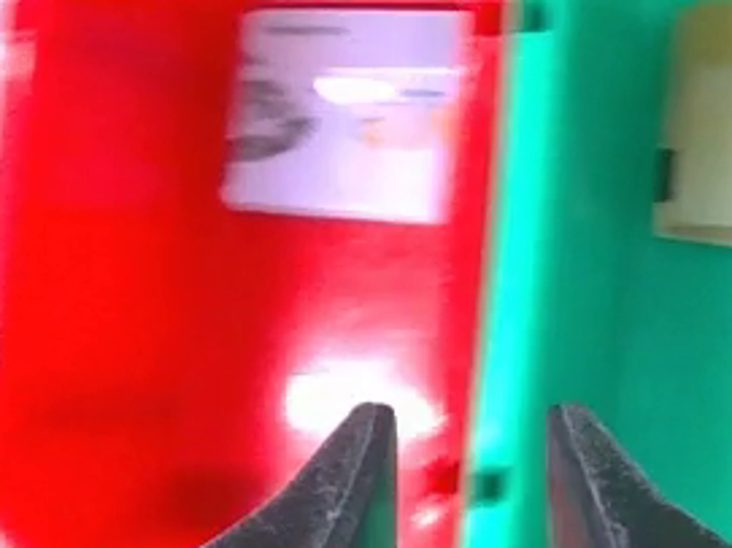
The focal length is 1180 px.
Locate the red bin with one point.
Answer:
[125, 314]

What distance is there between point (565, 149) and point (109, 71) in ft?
0.405

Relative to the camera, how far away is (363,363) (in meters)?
0.317

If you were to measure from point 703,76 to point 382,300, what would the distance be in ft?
0.335

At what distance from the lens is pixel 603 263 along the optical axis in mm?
256

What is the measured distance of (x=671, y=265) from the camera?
28.6 centimetres

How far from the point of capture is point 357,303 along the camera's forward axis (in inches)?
12.58

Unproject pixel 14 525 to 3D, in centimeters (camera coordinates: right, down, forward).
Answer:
(-8.0, 5.8, 27.8)

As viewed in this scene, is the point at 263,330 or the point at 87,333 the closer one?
the point at 87,333

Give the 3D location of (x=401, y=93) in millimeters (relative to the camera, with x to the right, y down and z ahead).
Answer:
(10, -49, 319)

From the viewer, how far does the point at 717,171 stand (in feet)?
0.893

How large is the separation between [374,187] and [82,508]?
0.366 feet

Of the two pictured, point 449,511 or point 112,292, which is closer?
point 449,511

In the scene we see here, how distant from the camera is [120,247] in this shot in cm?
30.1

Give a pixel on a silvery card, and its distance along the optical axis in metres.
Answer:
[338,117], 0.325 metres

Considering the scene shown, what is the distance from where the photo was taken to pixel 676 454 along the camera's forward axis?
0.280 metres

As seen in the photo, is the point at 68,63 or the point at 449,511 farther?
the point at 68,63

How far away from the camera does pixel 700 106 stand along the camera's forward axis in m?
0.274

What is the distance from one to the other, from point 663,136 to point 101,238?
139 millimetres
